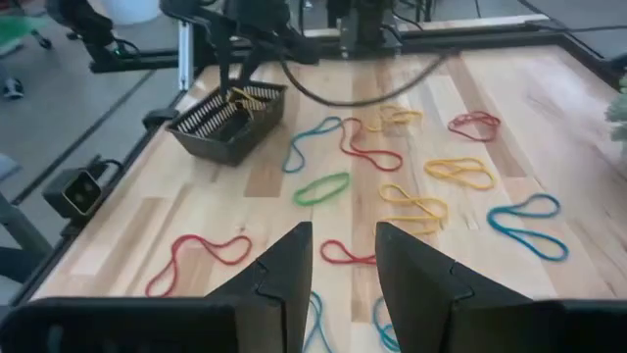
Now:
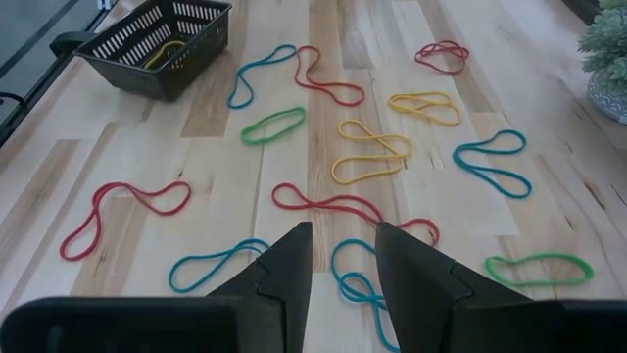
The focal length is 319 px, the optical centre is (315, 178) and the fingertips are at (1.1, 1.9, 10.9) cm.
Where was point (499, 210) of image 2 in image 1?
[535, 272]
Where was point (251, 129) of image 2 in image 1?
[302, 191]
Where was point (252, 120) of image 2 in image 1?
[303, 183]
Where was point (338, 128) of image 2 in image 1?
[379, 191]
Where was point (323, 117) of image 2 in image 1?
[365, 181]
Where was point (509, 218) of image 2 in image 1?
[546, 280]
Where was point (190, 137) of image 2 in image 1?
[251, 197]
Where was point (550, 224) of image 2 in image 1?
[588, 287]
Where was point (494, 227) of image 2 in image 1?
[530, 288]
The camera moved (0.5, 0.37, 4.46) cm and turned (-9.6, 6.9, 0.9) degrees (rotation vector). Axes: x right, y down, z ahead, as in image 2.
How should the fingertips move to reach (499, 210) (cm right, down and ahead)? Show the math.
Match in image 1: (535, 272)
Lens distortion: small
With the camera's turn undone = (535, 272) rotated by (9.6, -6.9, -0.9) degrees = (478, 209)
Parallax in x = 478 - 499 = -21 px
Pixels from centre = 478 - 315 = 163 px
Depth = (focal length * move right - pixels from centre * move ahead) / parallax = (319 * 0.5 - 163 * 4.46) / (-21) = (159.5 - 726.98) / (-21) = -567.48 / (-21) = 27.0 cm
Right of the camera = (x - centre x) * depth / focal length = (499 - 315) * 27.0 / 319 = 15.6 cm
Down from the camera = (y - centre y) * depth / focal length = (210 - 178) * 27.0 / 319 = 2.7 cm
From the fingertips = (right, down, depth) - fingertips = (15.6, 2.7, 27.0) - (1.1, 1.9, 10.9) = (14.5, 0.8, 16.1) cm
Would closing now pinch that exact spot? no
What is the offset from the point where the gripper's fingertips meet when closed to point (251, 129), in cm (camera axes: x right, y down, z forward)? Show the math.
Match in image 1: (302, 191)
Lens distortion: small
With the camera's turn undone = (302, 191) rotated by (9.6, -6.9, -0.9) degrees = (263, 138)
Parallax in x = 263 - 251 = 12 px
Pixels from centre = 263 - 315 = -52 px
Depth = (focal length * move right - pixels from centre * move ahead) / parallax = (319 * 0.5 - (-52) * 4.46) / 12 = (159.5 - (-231.92)) / 12 = 391.42 / 12 = 32.6 cm
Right of the camera = (x - centre x) * depth / focal length = (251 - 315) * 32.6 / 319 = -6.5 cm
Down from the camera = (y - centre y) * depth / focal length = (129 - 178) * 32.6 / 319 = -5.0 cm
From the fingertips = (right, down, depth) - fingertips = (-6.5, -5.0, 32.6) - (1.1, 1.9, 10.9) = (-7.6, -6.9, 21.7) cm
Would closing now pinch that exact spot? no
